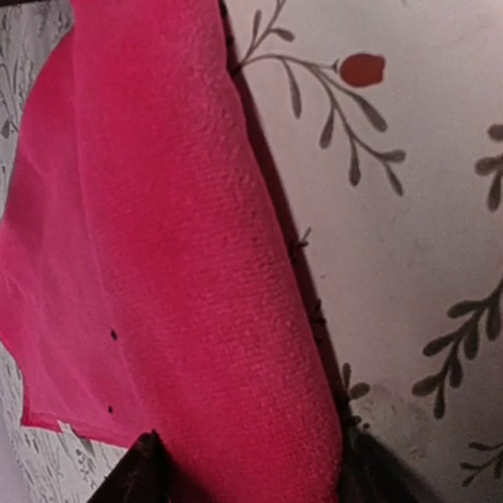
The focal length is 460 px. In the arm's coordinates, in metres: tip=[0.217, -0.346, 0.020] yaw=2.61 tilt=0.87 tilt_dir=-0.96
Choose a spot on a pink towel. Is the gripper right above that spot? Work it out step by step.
Pink towel: pixel (149, 311)
Spot straight below the gripper: (253, 453)
Gap right in the image ≈ -0.015 m
Gap up in the image ≈ 0.034 m
Image right, in the arm's axes = (cos(yaw), sin(yaw)) = (cos(2.61), sin(2.61)) = (-0.862, 0.507)
Image up, in the arm's axes = (-sin(yaw), cos(yaw)) = (-0.507, -0.862)
Move = gap right * image right + gap up * image up = -0.015 * (-0.862, 0.507) + 0.034 * (-0.507, -0.862) = (-0.004, -0.037) m
Goal = tip + move = (0.217, -0.346) + (-0.004, -0.037) = (0.213, -0.383) m
Length of the move = sqrt((-0.004)^2 + (-0.037)^2) = 0.037 m
Lined up (within 0.02 m)? 0.037 >= 0.02, so no
